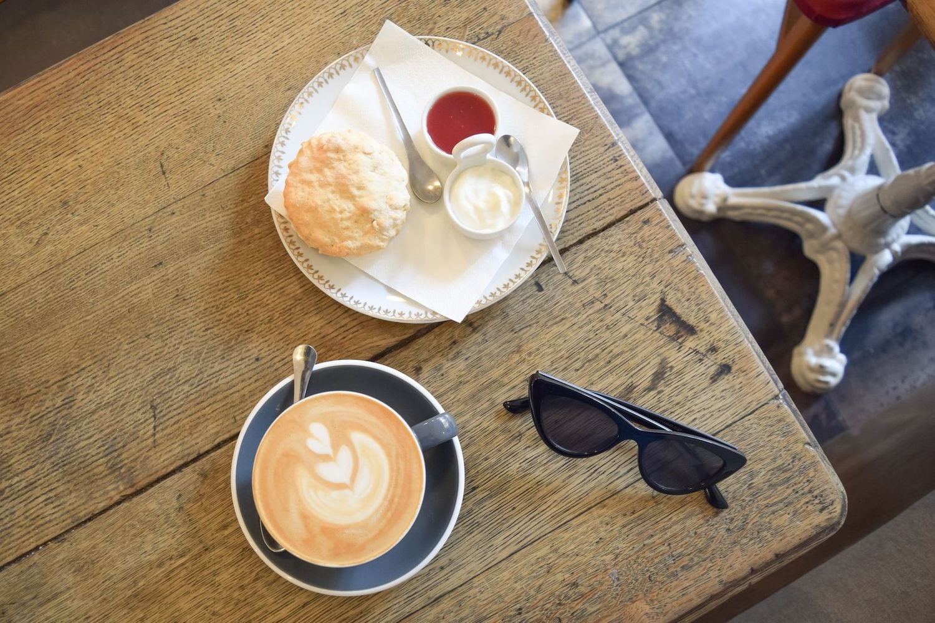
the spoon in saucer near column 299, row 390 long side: 13 centimeters.
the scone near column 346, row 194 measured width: 8 centimeters.
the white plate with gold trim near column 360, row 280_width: 20 centimeters.
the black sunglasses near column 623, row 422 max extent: 15 centimeters.
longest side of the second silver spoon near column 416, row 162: 10 centimeters.
